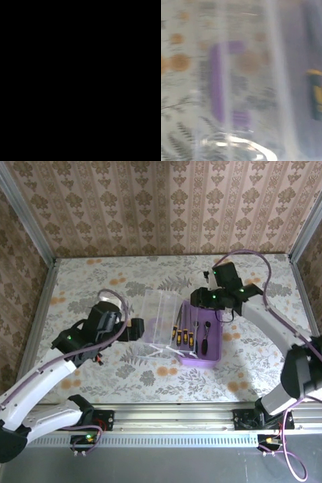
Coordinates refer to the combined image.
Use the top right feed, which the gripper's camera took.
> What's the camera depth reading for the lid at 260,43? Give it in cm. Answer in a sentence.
In camera coordinates, the lid at 260,43 has a depth of 36.7 cm.
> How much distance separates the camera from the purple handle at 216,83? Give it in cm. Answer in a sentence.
Seen from the camera, the purple handle at 216,83 lies at a depth of 32.4 cm.
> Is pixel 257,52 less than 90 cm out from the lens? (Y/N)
Y
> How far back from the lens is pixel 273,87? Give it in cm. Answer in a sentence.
The z-distance from the camera to pixel 273,87 is 35.2 cm.
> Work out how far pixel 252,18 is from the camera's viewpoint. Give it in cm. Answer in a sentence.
From the look of it, pixel 252,18 is 37.6 cm from the camera.
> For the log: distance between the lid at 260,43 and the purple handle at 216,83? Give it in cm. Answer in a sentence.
The distance of the lid at 260,43 from the purple handle at 216,83 is about 10.6 cm.
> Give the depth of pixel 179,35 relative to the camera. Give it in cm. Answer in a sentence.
From the lens, pixel 179,35 is about 32.7 cm away.
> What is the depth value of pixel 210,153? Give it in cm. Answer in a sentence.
Along the camera's viewing axis, pixel 210,153 is 29.6 cm out.
